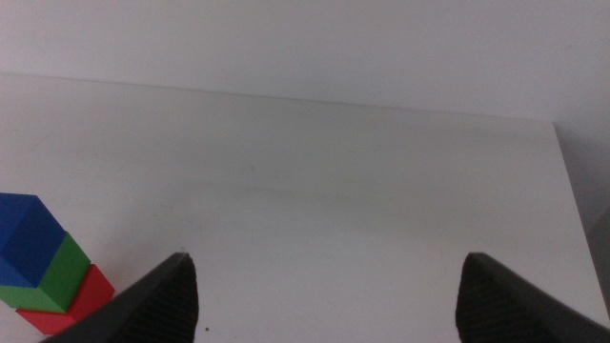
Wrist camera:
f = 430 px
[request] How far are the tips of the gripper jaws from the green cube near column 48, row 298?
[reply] about 12.0 in
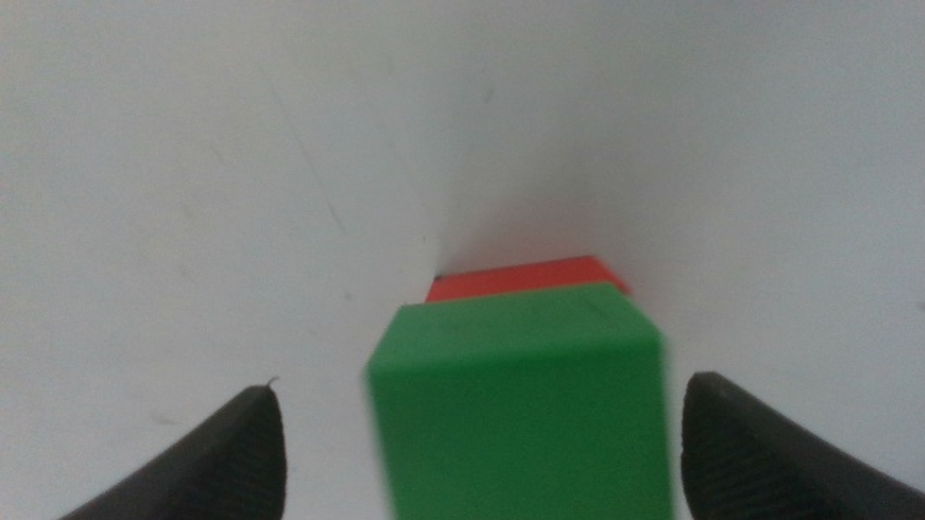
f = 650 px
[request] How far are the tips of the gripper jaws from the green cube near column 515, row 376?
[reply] about 0.4 in
